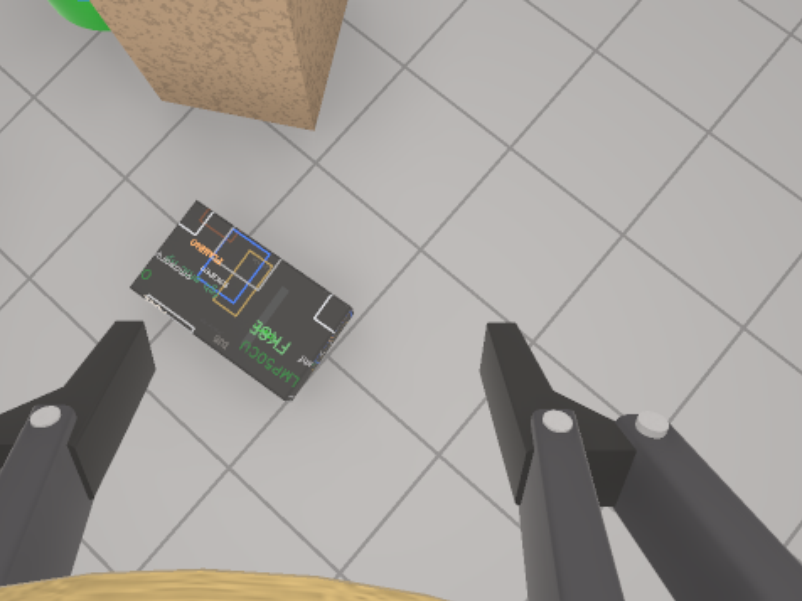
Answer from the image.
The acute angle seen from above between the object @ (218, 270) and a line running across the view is 34°.
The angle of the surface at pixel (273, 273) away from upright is 90°.
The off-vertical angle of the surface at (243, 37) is 0°.
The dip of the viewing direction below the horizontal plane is 80°.
